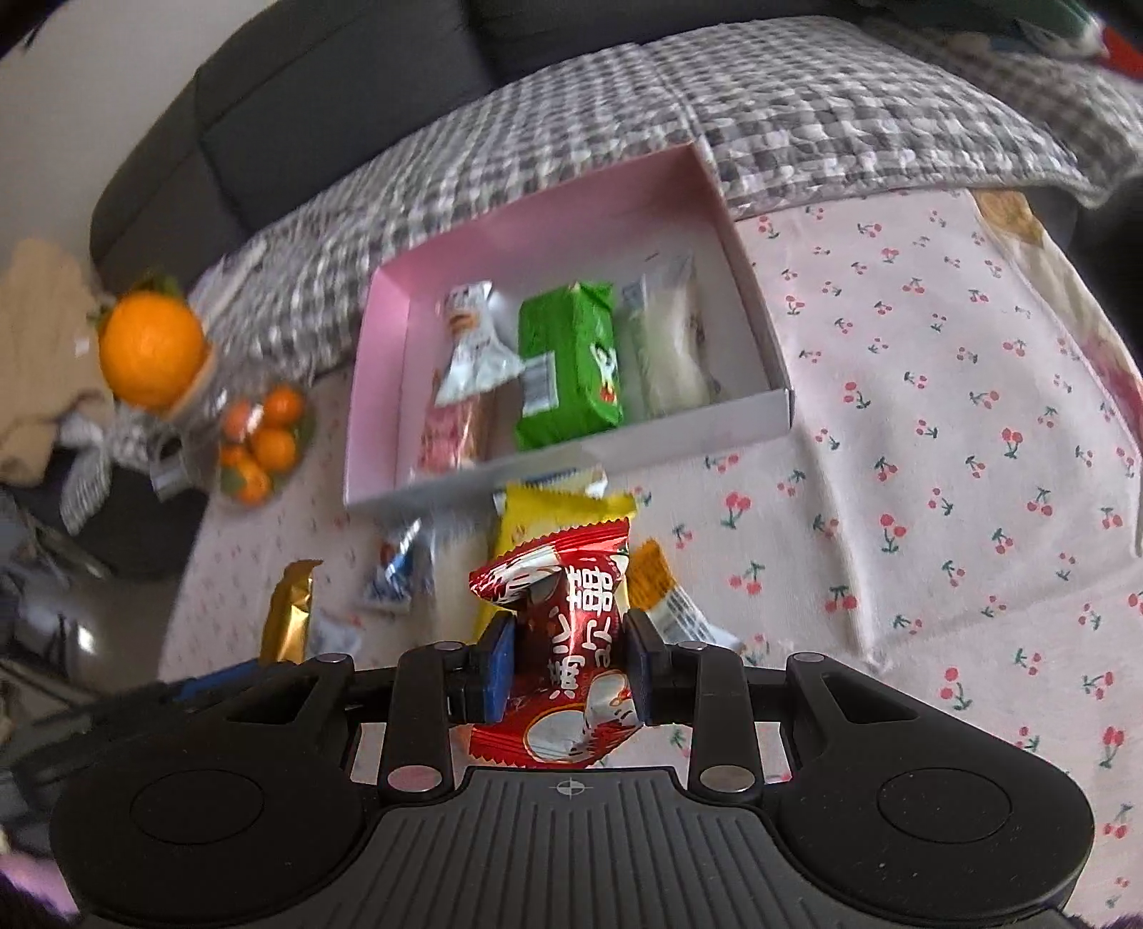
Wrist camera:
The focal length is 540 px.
In a camera frame with z pointing forward, is the z-offset from the red pack located at (569, 711) to the green pack located at (569, 375) positive or negative?
positive
Is the sign of range_to(the green pack located at (569, 375)) minus range_to(the red pack located at (569, 711)) positive or negative?
positive
